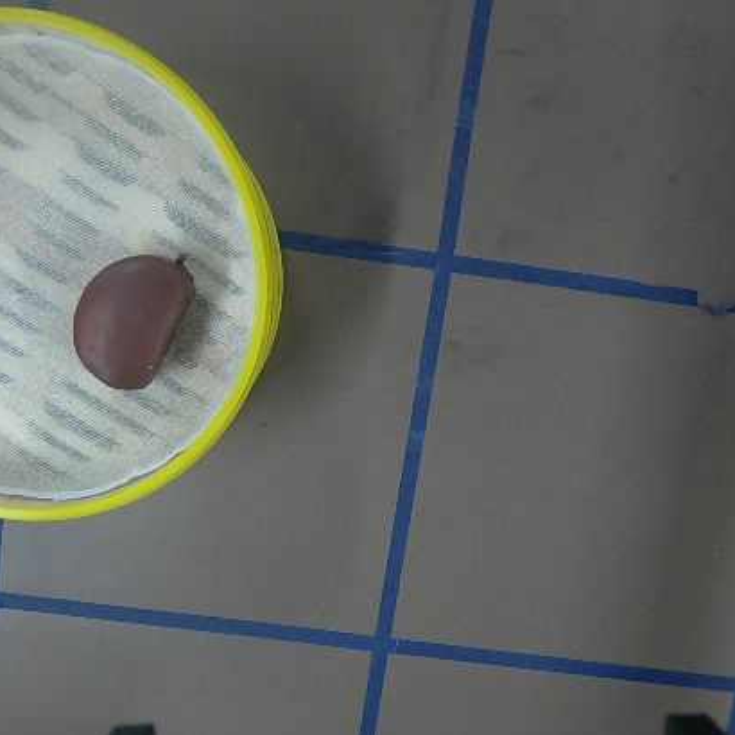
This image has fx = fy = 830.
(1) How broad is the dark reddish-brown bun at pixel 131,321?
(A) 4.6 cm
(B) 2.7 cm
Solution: A
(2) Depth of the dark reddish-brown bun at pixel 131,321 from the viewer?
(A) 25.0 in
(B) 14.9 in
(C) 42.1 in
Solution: B
